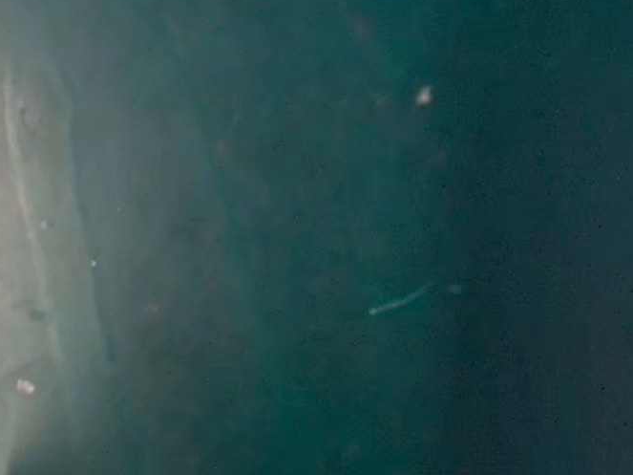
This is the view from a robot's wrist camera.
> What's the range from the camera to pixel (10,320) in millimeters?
101 millimeters
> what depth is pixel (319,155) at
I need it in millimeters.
111 millimeters
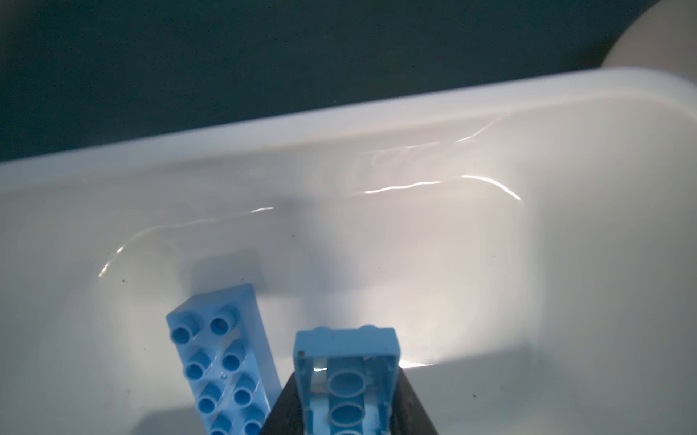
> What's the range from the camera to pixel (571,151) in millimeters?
109 millimeters
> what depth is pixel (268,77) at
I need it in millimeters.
108 millimeters
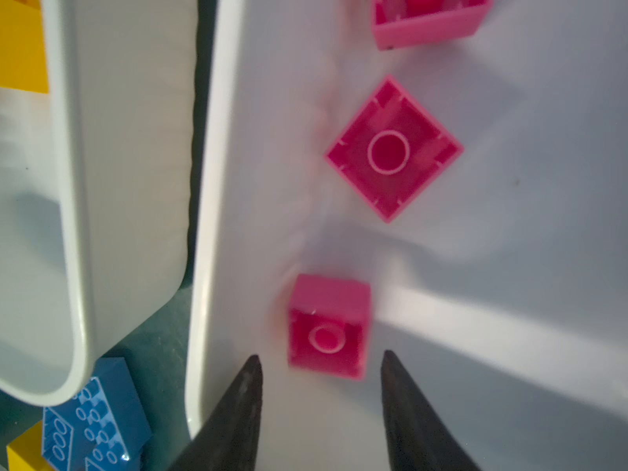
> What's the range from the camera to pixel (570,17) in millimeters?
75 millimeters
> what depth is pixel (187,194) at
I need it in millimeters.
132 millimeters
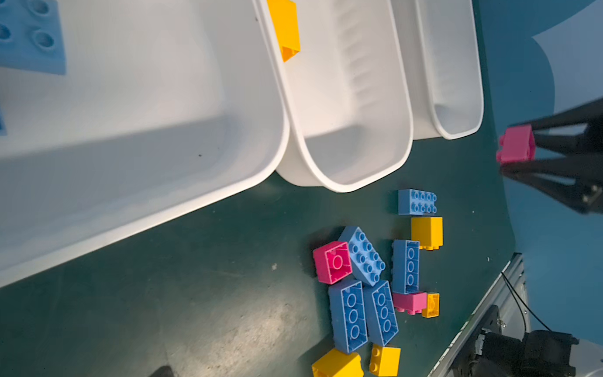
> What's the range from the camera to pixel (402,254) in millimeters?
361 millimeters
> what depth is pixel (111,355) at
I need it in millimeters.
193 millimeters
